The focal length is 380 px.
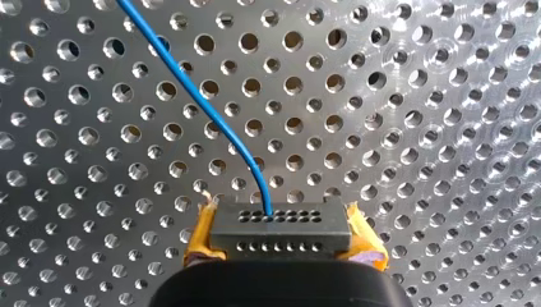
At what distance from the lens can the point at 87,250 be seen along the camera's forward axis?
21.2cm

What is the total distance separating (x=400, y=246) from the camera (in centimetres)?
22.8

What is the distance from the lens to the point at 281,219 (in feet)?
0.390

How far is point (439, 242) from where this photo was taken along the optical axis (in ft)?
0.740

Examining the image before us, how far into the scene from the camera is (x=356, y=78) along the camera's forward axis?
0.185m

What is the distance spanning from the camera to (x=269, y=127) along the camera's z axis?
19.1cm

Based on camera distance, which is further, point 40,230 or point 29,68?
point 40,230

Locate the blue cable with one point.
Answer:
(216,117)

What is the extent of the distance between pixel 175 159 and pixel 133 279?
0.263 ft

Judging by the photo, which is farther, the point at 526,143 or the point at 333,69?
the point at 526,143

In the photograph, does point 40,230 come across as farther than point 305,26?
Yes

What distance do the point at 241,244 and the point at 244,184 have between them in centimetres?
9.0

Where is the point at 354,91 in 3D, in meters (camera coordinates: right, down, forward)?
(0.040, -0.035, 0.187)

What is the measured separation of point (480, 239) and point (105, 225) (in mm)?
213

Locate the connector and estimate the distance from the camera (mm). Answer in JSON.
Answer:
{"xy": [281, 223], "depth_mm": 116}

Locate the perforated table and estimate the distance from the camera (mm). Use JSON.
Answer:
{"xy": [414, 128], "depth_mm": 196}

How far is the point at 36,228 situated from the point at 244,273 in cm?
17.4

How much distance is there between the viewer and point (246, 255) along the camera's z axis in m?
0.114

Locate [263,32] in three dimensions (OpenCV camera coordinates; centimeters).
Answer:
(-0.4, -5.9, 17.4)

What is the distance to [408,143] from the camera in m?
0.200
